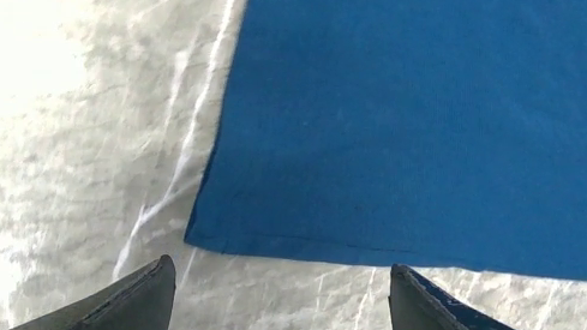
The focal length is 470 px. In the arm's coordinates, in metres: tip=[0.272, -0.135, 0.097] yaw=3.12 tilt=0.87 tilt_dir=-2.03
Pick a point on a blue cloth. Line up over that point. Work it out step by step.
Blue cloth: pixel (433, 111)
Where the gripper would land: (210, 234)
Offset right in the picture ≈ 0.130 m
Offset up in the picture ≈ 0.064 m
Picture right, in the arm's axes = (cos(yaw), sin(yaw)) = (cos(3.12), sin(3.12)) = (-1.000, 0.022)
Picture up, in the arm's axes = (-sin(yaw), cos(yaw)) = (-0.022, -1.000)
Move = offset right × picture right + offset up × picture up = 0.130 × (-1.000, 0.022) + 0.064 × (-0.022, -1.000) = (-0.131, -0.061) m
Goal = tip + move = (0.272, -0.135) + (-0.131, -0.061) = (0.141, -0.196) m
Distance to move = √((-0.131)² + (-0.061)²) = 0.145 m
Lined up before the move (within 0.02 m)? 0.145 ≥ 0.02, so no
